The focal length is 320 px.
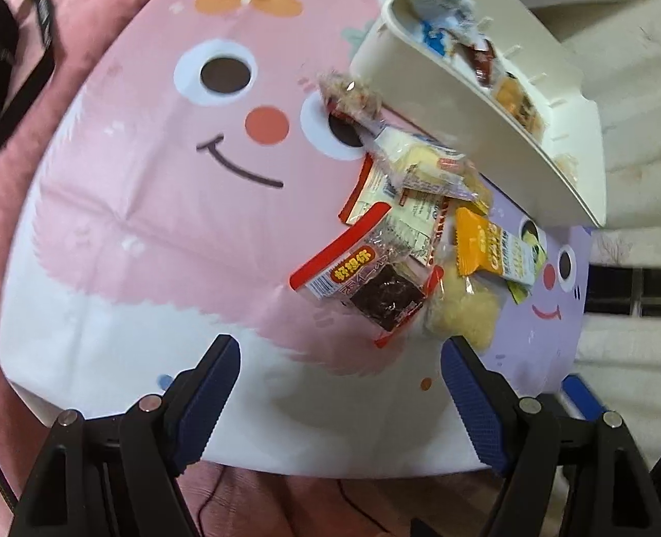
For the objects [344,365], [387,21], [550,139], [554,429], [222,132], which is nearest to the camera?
[554,429]

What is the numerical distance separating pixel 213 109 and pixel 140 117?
59mm

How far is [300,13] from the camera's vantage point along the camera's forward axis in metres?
0.24

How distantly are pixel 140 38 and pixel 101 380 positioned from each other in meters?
0.28

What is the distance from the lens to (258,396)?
22.0 centimetres

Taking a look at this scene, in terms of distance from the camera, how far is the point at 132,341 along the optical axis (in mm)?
188

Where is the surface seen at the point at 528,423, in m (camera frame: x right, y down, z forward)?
(0.051, 0.041, 0.063)

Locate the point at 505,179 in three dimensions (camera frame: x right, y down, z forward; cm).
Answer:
(18.4, -9.3, 28.9)

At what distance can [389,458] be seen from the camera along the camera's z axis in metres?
0.26

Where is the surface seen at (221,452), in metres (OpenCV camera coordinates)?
(-0.085, 0.144, 0.207)

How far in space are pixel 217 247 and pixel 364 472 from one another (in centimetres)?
23.4

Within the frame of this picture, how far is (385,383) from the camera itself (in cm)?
25.8

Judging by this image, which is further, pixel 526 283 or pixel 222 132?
pixel 526 283

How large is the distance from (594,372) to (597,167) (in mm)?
333

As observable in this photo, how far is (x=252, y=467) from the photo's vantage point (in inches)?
8.43

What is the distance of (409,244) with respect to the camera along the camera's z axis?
244 mm

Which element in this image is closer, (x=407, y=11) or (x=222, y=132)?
(x=222, y=132)

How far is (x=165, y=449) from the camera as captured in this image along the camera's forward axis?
0.06 metres

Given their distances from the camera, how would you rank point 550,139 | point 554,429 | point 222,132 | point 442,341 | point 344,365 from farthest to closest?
point 550,139 > point 442,341 > point 344,365 > point 222,132 > point 554,429

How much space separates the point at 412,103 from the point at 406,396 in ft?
0.85

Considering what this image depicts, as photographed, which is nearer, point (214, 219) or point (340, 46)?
point (214, 219)

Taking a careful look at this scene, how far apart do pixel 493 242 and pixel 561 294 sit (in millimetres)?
236

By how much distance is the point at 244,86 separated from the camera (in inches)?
8.63
